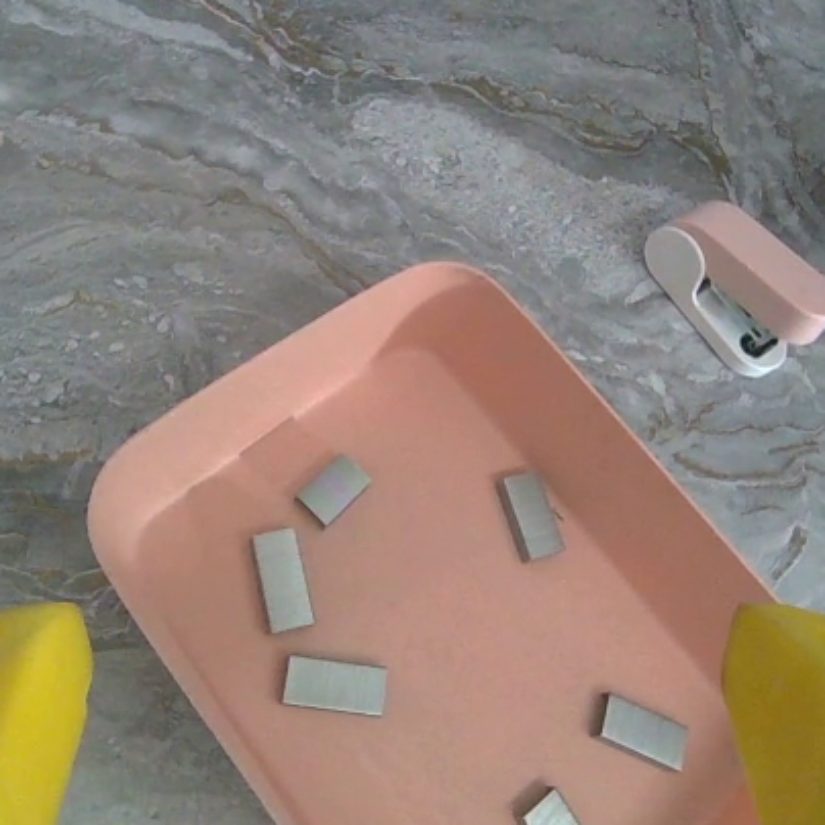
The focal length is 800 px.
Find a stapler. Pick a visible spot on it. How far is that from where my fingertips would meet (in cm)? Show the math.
Where the fingertips would meet: at (407, 649), depth: about 9.3 cm
Stapler: at (756, 301), depth: about 27.7 cm
Ahead = object depth - fingertip depth = 27.7 - 9.3 = 18.4 cm
Right of the fingertips: about 12.4 cm
Down from the fingertips: about -5.1 cm
Straight-line distance = sqrt(ahead^2 + right^2 + down^2) = sqrt(18.4^2 + 12.4^2 + (-5.1)^2) = 22.8 cm
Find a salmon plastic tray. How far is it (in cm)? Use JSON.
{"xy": [429, 382], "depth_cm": 26.1}
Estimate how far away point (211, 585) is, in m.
0.218
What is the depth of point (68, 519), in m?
0.219
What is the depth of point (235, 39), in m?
0.309
